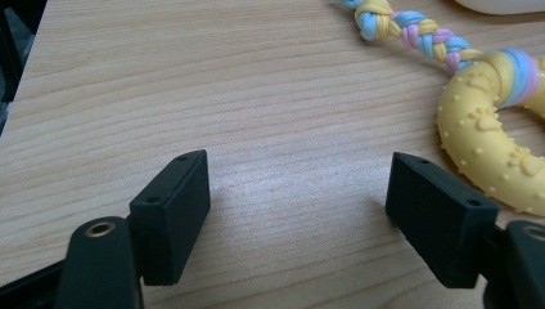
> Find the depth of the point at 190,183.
I'd say 76 mm.
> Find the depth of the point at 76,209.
I'd say 106 mm.
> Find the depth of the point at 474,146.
I'd say 98 mm.
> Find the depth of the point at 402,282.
I'd say 94 mm.
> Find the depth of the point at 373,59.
I'd say 146 mm.
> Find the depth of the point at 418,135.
I'd say 123 mm.
